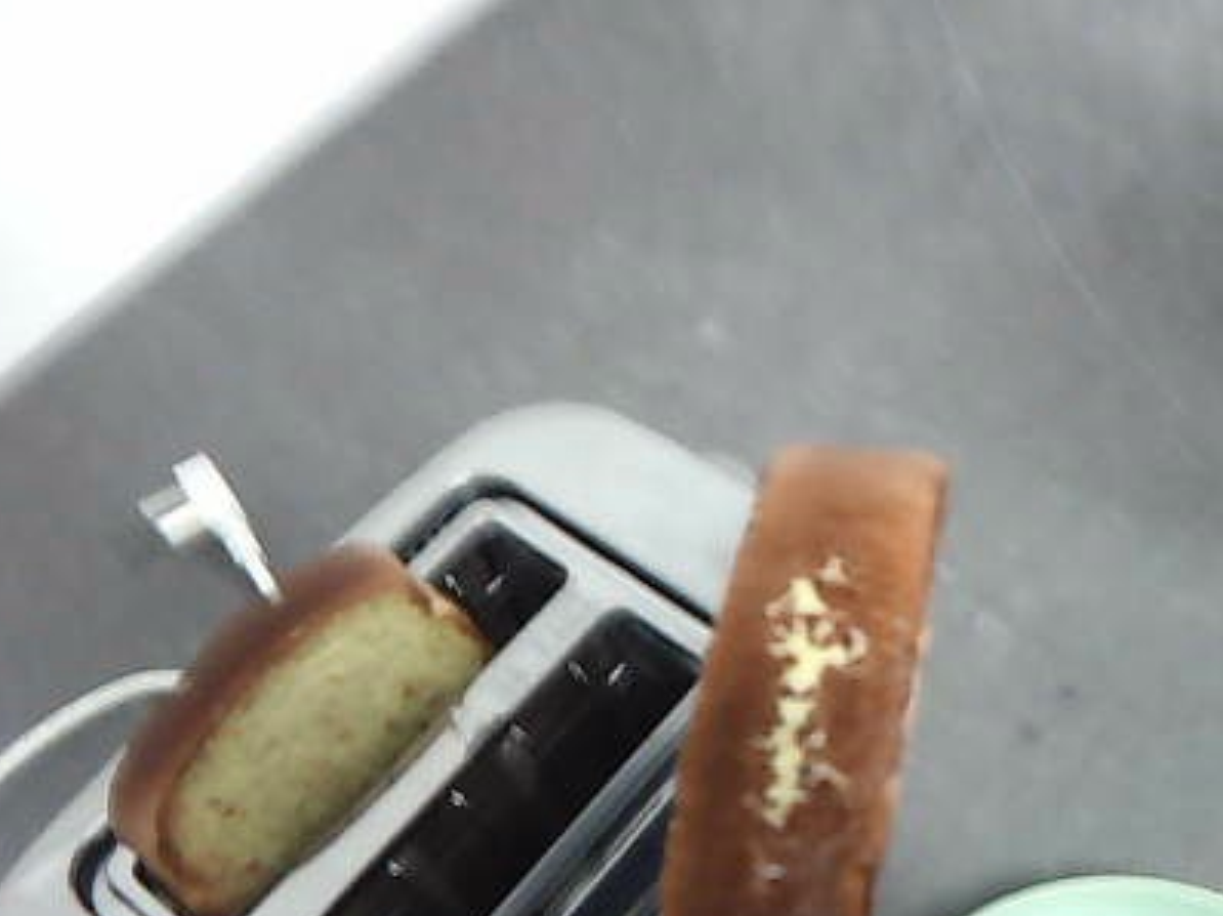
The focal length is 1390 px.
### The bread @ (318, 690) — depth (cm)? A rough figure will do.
37 cm.

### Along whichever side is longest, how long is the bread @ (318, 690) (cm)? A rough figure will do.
Approximately 10 cm.

